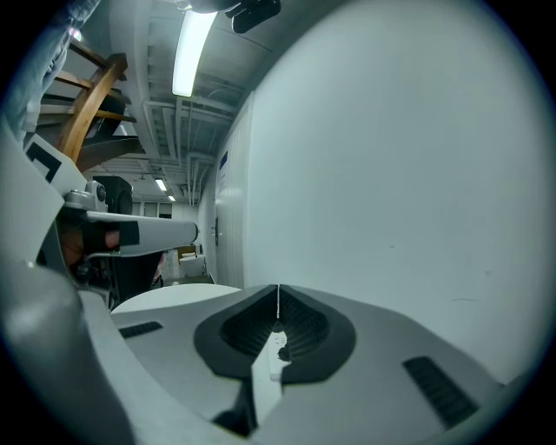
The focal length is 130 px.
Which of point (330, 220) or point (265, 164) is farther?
point (265, 164)

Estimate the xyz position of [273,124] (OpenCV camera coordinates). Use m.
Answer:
(-0.025, -0.430, 0.509)

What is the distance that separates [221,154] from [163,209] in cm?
300.6

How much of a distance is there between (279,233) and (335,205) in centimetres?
23.5

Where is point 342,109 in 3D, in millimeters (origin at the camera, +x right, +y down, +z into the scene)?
(165, -289, 261)

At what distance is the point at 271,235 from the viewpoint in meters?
0.514

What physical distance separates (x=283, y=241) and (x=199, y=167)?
7.233 ft

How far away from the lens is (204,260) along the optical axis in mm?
2493

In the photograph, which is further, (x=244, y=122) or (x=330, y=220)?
(x=244, y=122)

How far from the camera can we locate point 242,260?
0.744 m

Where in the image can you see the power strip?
(271, 369)

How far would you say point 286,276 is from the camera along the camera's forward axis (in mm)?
445

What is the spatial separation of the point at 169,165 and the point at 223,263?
2033 mm

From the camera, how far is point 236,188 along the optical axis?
829mm

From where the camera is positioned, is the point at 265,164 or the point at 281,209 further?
the point at 265,164

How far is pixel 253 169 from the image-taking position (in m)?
0.646

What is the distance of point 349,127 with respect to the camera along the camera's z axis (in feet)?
0.836

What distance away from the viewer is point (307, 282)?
0.368m
